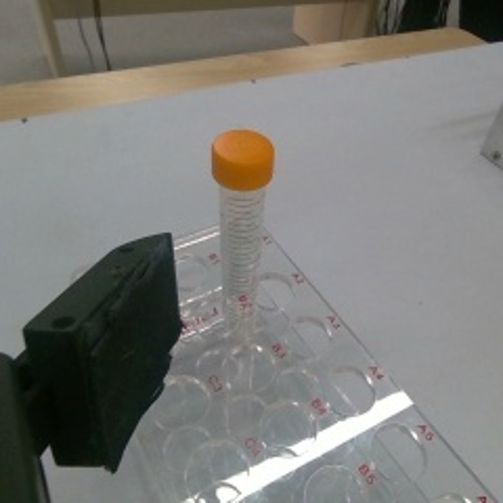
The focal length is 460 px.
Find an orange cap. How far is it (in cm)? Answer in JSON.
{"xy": [239, 147], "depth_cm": 15.0}
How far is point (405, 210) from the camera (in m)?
0.33
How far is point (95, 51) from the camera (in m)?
1.45
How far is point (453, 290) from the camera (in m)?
0.28
